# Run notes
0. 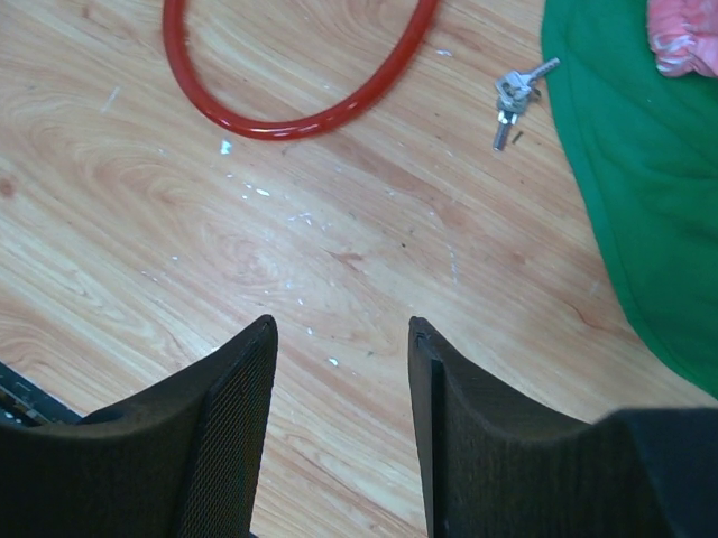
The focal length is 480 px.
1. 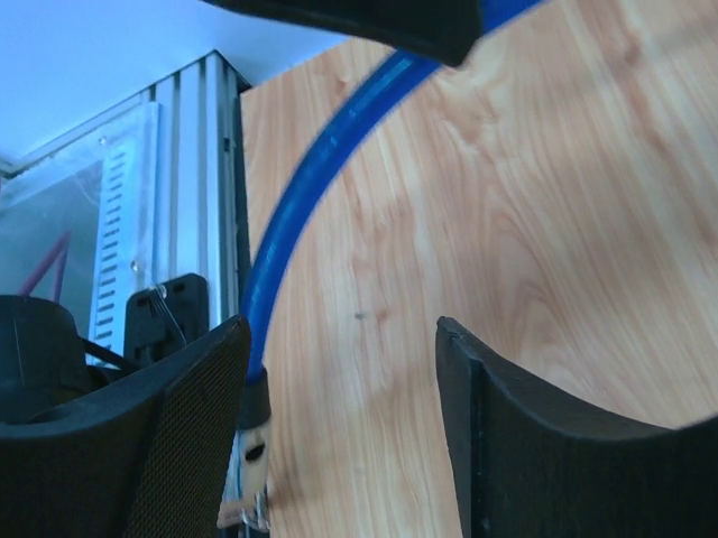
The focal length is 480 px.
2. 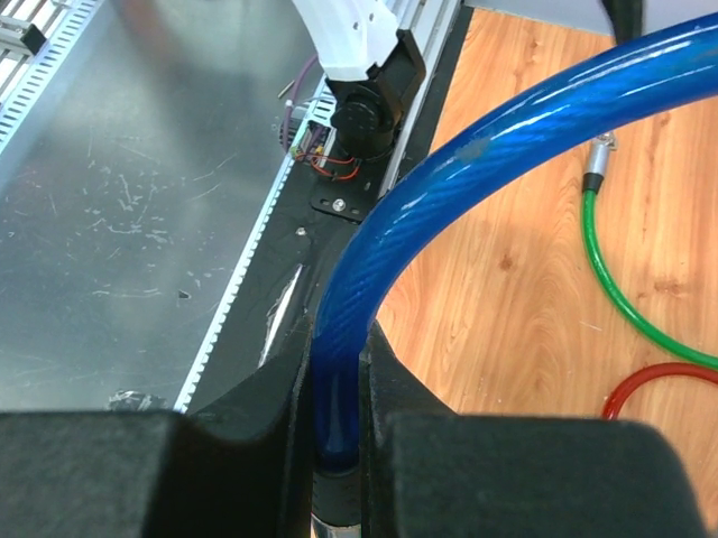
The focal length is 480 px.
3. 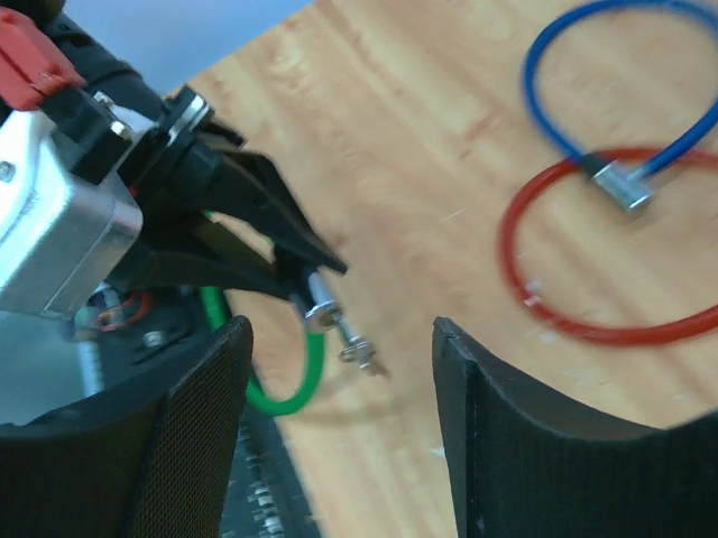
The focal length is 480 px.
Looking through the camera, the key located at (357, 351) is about 23.0 centimetres away.
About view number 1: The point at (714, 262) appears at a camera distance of 21.2 centimetres.
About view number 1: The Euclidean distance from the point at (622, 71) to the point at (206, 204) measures 28.8 centimetres.
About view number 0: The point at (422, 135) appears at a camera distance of 31.9 centimetres.
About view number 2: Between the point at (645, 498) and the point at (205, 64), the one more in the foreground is the point at (645, 498).
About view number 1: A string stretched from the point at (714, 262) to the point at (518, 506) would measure 20.0 centimetres.
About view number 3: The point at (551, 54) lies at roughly 46.7 centimetres from the camera.
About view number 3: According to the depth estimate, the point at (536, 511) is 6.2 centimetres from the camera.
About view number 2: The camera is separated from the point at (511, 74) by 59.9 centimetres.
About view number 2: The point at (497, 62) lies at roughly 60.6 centimetres from the camera.
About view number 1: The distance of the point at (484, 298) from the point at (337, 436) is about 11.0 centimetres.
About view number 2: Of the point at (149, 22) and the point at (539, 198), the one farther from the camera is the point at (149, 22).
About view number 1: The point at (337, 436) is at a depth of 26.6 centimetres.
